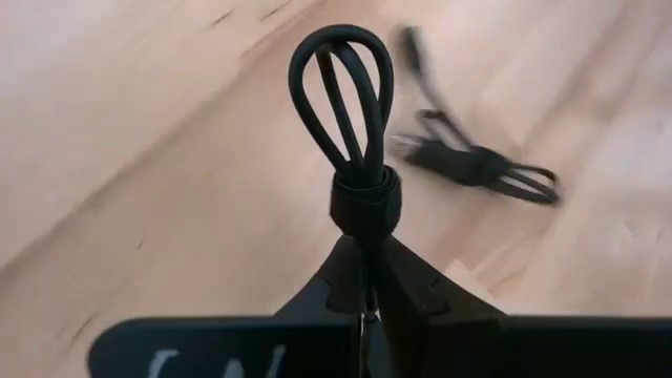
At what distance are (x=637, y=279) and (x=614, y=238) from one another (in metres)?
0.04

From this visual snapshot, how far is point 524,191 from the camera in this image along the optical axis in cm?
20.6

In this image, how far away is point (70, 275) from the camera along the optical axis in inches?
4.71

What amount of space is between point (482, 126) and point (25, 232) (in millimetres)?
214

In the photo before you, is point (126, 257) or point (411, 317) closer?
point (411, 317)

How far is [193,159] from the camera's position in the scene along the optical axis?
137 mm

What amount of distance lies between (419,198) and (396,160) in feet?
0.08

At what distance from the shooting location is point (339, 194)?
9.6 centimetres

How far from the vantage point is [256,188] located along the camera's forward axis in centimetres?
14.6

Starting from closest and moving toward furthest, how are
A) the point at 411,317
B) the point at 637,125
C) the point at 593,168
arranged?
the point at 411,317, the point at 593,168, the point at 637,125

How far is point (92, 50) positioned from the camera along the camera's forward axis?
0.12 meters

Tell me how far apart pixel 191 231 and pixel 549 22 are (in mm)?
253

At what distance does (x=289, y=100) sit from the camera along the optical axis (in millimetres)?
153

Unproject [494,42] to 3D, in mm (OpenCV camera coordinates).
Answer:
(94, -90, 204)

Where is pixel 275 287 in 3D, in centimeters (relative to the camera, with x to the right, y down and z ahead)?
(-2.8, 4.1, 14.7)

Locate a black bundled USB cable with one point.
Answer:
(365, 204)

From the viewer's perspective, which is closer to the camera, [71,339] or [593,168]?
[71,339]

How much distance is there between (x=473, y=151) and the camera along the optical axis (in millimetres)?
172
